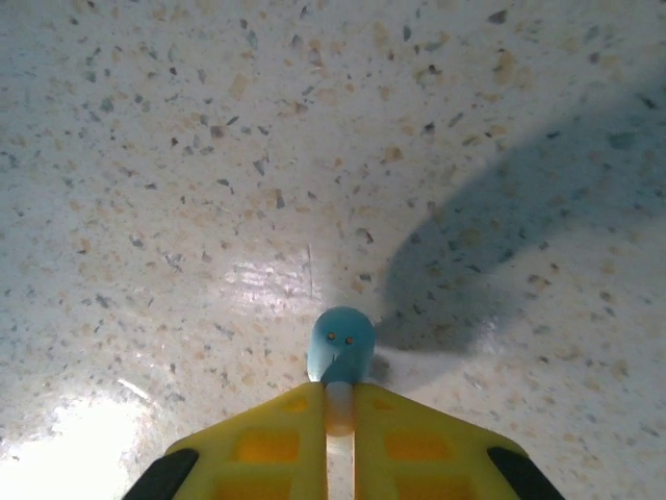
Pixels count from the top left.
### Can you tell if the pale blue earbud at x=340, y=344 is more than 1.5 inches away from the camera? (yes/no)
Yes.

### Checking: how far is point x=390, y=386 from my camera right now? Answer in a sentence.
The estimated depth of point x=390, y=386 from the camera is 4.3 inches.

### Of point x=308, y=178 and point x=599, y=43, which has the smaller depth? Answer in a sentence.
Looking at point x=308, y=178 and point x=599, y=43, the camera sits closer to point x=599, y=43.

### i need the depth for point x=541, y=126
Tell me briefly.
The camera's distance to point x=541, y=126 comes out to 3.1 inches.

